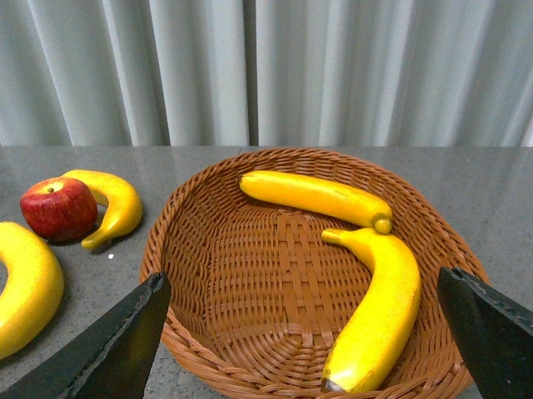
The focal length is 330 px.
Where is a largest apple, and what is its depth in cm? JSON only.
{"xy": [58, 207], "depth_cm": 34.2}
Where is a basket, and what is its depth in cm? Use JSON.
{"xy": [265, 295], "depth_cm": 29.2}
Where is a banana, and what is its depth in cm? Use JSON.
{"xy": [30, 298], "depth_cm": 26.0}
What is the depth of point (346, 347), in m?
0.205
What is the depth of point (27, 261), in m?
0.293
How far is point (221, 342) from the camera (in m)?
0.250
